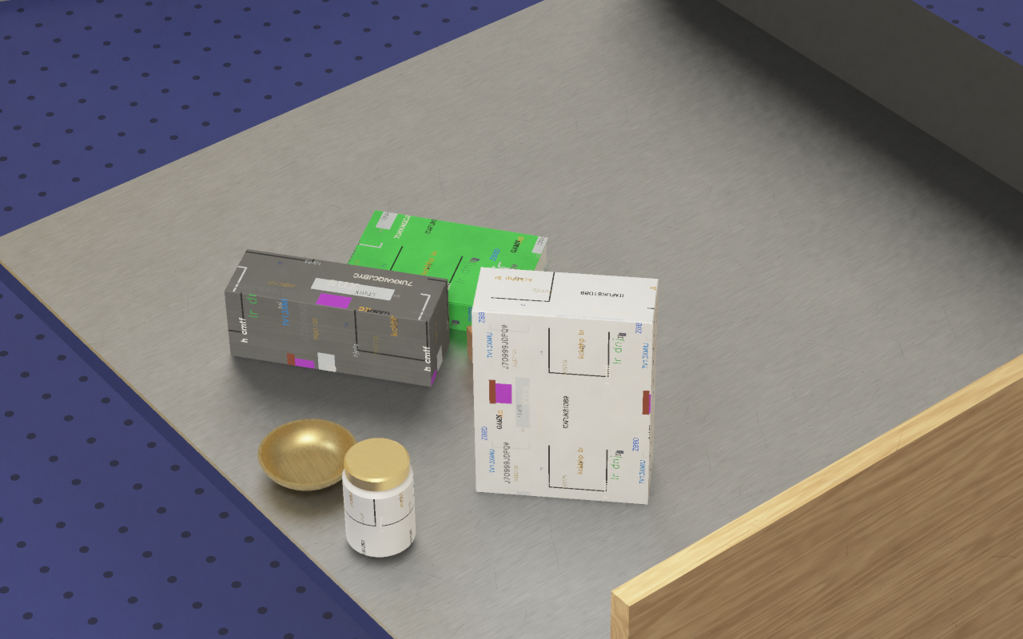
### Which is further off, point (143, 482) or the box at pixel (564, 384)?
point (143, 482)

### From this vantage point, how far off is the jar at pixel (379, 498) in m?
2.34

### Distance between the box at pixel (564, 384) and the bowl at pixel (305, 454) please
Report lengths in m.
0.28

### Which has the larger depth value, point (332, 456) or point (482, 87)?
point (482, 87)

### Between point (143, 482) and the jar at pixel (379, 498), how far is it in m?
1.14

